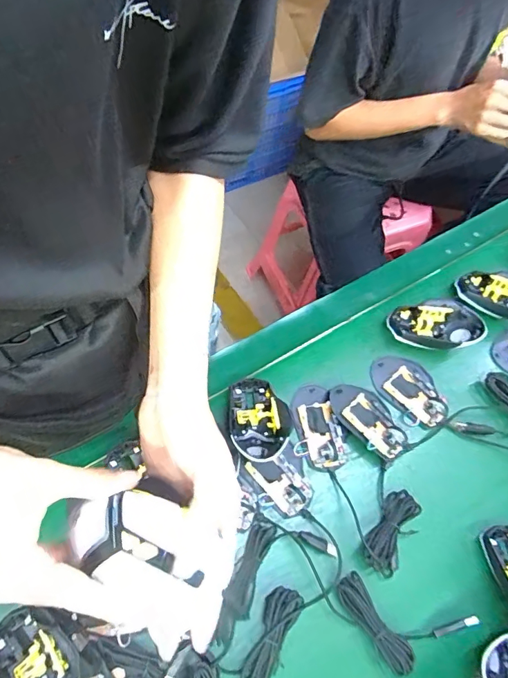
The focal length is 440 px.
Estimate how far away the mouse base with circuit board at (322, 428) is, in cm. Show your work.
Opposite edges: (303, 386), (334, 470)
Physical size ≈ 11.5 cm
Apparent size = √((334 - 303)² + (470 - 386)²) = 90 px
Depth = focal length · physical size / apparent size = 440 · 11.5 / 90 = 56.2 cm
